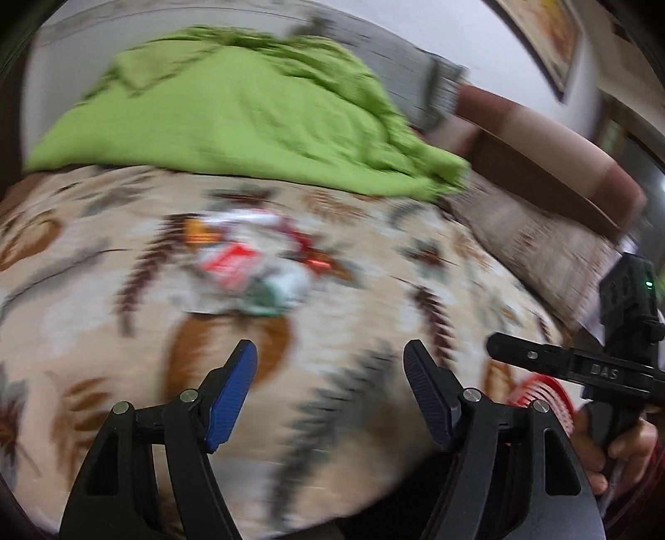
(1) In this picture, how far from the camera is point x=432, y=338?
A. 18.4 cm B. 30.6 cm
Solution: B.
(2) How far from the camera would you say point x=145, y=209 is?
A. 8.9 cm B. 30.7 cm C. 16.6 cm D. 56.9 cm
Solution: B.
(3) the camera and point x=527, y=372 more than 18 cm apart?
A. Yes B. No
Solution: A.
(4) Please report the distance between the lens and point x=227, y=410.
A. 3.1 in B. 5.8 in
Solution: A.
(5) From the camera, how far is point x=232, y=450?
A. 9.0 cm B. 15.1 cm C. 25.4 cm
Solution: B.
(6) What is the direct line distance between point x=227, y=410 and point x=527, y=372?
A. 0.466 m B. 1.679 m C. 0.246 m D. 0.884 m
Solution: A.
